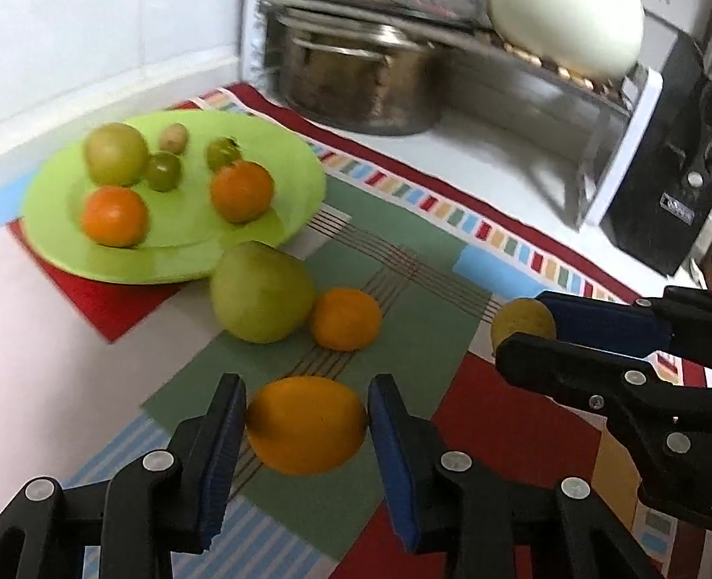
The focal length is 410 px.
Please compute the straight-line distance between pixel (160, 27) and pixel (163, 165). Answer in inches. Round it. 7 inches
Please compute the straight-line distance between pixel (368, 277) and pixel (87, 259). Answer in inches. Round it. 7 inches
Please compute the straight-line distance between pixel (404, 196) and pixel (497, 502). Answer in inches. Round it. 11 inches
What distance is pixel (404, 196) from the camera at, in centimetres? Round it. 32 centimetres
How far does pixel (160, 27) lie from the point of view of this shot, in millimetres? 298 millimetres
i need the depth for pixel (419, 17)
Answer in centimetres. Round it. 30 centimetres
